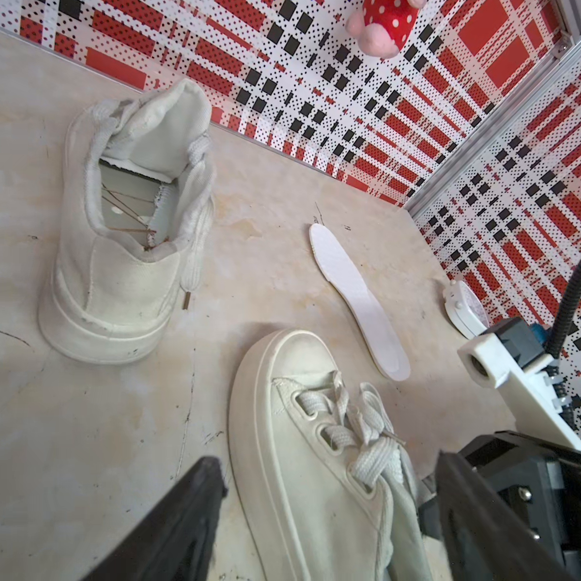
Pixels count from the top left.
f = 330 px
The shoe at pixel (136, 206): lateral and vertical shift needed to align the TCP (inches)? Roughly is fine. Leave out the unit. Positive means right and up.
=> -7, 1
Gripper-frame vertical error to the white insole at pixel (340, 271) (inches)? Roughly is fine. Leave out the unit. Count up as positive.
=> -4
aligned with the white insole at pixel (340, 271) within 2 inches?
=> No
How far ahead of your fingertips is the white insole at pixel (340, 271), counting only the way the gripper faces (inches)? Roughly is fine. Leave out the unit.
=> 14
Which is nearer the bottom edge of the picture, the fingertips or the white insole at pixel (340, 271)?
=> The fingertips
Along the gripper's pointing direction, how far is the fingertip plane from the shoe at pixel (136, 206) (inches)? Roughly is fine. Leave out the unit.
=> 10
